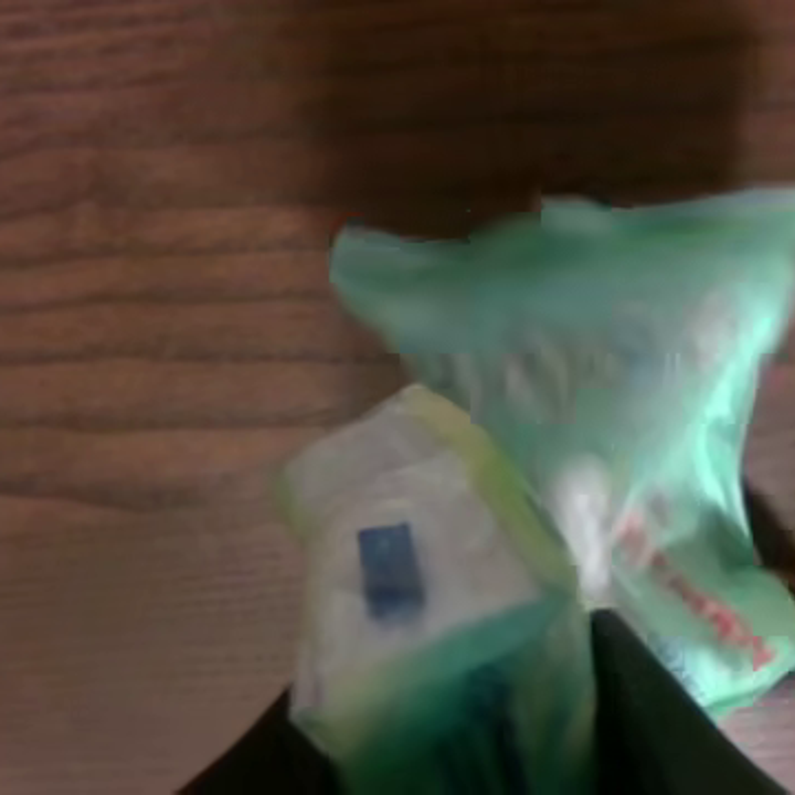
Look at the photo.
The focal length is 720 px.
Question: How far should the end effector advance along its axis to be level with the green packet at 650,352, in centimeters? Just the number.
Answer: 4.5

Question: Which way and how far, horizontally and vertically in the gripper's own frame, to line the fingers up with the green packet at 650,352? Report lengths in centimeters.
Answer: right by 3.1 and up by 2.4

